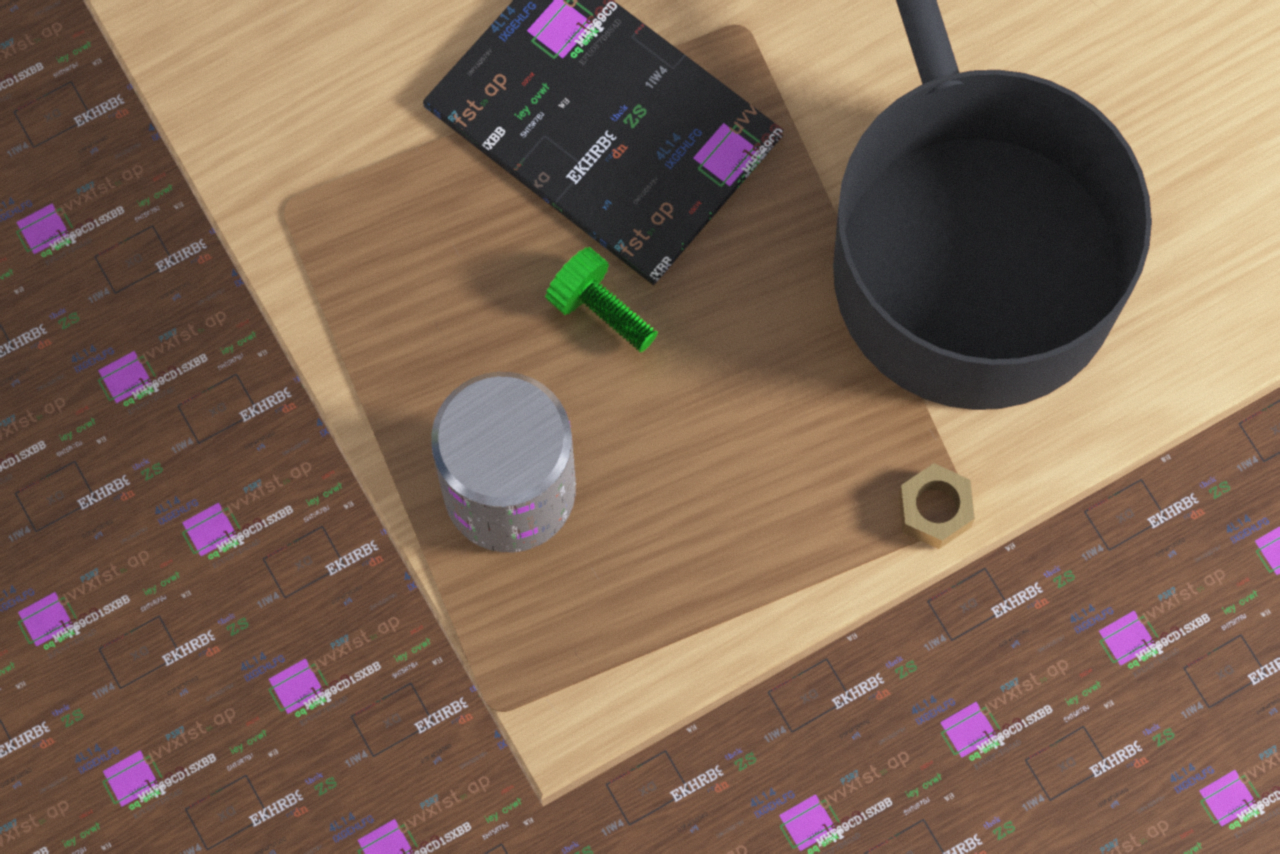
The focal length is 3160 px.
The book at pixel <605, 124> lies at roughly 1.82 m from the camera.
The depth at the pot at pixel <986, 230> is 1.81 m.
The nut at pixel <944, 484> is at a depth of 1.75 m.
Seen from the camera, the spot at <1022, 540> lies at a depth of 2.61 m.
The camera sees the spot at <920, 174> at a depth of 1.81 m.
The camera's distance to the bolt at pixel <591, 293> comes out to 1.77 m.
In the depth comparison of the spot at <34, 355> and the spot at <1014, 268>, the closer one is the spot at <1014, 268>.
Seen from the camera, the spot at <924, 623> lies at a depth of 2.59 m.
